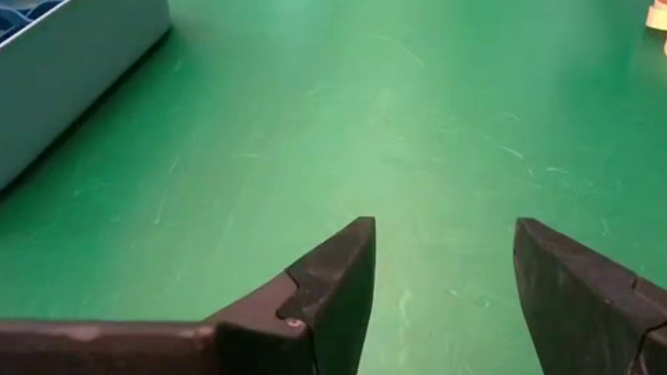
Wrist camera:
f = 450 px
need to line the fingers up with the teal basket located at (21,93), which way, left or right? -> left
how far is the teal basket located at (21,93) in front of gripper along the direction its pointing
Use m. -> 0.15 m
